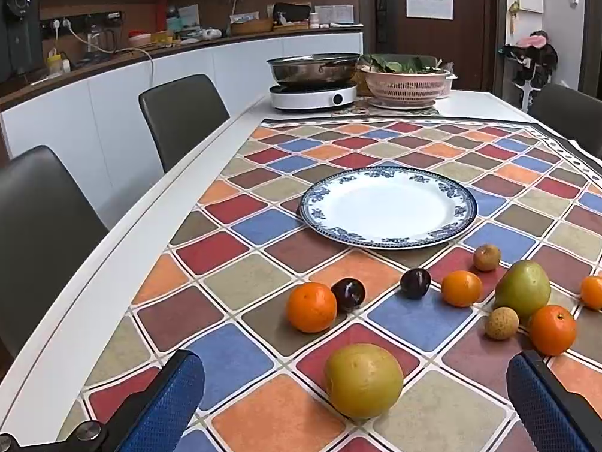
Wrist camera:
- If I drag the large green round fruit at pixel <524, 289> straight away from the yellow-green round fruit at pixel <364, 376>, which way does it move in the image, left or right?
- right
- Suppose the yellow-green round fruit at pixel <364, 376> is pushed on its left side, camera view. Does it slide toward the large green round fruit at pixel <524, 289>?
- yes
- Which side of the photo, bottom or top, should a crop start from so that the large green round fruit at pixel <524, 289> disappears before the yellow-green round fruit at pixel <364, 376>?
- top
